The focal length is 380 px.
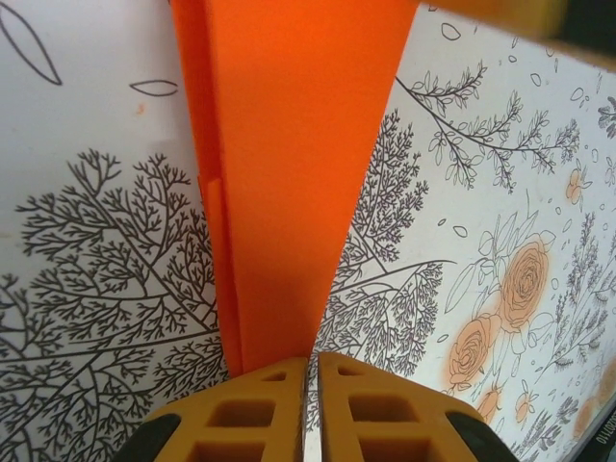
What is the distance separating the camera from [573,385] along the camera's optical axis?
222 mm

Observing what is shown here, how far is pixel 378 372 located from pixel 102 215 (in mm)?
61

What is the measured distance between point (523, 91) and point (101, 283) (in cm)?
14.1

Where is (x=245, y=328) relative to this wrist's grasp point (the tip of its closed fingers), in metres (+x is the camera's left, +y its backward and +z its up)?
(0.014, 0.014, 0.015)

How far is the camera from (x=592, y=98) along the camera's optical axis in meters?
0.163

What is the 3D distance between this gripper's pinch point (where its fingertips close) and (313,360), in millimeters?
4

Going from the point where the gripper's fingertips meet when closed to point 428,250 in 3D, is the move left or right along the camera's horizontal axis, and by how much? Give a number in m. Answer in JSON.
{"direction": "right", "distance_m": 0.036}

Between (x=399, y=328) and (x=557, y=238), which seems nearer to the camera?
(x=399, y=328)

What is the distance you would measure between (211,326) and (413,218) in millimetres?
64

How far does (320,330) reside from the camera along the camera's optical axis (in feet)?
0.316

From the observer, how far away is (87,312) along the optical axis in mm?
64

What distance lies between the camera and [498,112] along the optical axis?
4.86 inches

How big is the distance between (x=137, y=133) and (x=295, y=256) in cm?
3.9

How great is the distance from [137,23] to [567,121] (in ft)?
0.538

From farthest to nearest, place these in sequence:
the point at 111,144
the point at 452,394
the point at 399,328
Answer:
the point at 452,394 > the point at 399,328 > the point at 111,144

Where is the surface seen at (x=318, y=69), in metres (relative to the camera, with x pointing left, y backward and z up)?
(-0.003, -0.074, 0.031)

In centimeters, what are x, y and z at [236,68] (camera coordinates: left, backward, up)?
(1.2, -6.4, 2.8)

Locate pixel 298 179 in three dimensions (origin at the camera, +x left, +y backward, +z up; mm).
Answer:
(1, -78, 11)

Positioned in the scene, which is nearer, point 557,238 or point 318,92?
point 318,92

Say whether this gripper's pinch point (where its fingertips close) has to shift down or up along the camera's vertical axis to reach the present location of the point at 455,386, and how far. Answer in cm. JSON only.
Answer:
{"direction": "down", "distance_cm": 2.4}

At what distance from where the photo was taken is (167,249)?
0.070m

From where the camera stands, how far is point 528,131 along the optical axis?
5.40 inches

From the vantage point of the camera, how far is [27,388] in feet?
0.201

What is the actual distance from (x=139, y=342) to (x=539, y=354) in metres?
0.189

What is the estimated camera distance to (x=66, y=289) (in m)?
0.062

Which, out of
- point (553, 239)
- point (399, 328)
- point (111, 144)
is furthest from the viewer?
point (553, 239)

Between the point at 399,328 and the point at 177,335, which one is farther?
the point at 399,328
